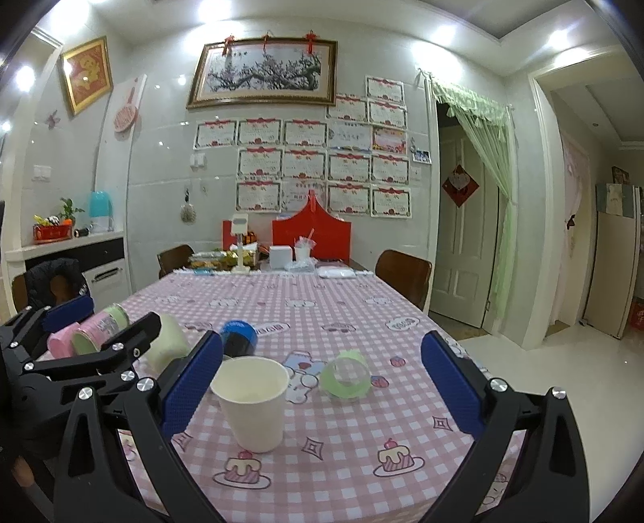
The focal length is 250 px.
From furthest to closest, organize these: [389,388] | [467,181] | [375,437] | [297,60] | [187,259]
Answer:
[467,181]
[297,60]
[187,259]
[389,388]
[375,437]

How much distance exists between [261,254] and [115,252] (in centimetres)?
101.6

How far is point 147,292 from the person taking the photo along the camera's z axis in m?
0.630

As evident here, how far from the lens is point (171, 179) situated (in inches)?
51.16

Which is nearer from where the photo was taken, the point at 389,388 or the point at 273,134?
the point at 389,388

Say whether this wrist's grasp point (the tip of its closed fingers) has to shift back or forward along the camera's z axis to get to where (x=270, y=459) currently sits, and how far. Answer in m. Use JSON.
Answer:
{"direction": "forward", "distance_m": 0.057}

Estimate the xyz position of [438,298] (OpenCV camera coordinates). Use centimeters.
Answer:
(122.6, 37.2, 237.7)

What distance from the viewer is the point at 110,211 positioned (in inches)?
48.10

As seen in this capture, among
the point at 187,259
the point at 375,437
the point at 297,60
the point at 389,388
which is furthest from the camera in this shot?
the point at 297,60

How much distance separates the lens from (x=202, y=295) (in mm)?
663

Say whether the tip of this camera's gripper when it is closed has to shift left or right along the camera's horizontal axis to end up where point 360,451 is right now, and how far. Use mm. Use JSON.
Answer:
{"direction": "right", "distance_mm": 40}

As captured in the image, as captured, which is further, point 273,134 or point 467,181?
point 467,181

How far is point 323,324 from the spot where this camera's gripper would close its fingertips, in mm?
409

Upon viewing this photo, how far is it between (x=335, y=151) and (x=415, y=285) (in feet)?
3.148

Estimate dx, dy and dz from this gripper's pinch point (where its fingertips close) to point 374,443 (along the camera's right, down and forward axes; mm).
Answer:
(56, 158, 82)

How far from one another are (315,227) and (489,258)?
65.59 inches

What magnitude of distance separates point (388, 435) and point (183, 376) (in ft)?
0.810

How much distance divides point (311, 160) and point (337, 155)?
0.157 metres

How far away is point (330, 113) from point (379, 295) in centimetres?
120.3

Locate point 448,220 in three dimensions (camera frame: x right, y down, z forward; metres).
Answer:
(1.270, -0.421, 2.217)

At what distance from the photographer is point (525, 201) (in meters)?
1.521

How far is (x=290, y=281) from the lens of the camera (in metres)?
0.865

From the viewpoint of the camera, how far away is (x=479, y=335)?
185.8 cm

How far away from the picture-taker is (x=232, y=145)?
4.323ft

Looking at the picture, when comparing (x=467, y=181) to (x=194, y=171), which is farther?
(x=467, y=181)

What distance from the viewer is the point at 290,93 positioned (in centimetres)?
128.1

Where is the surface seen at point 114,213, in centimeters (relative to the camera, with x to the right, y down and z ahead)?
(-142.1, -34.1, 124.3)
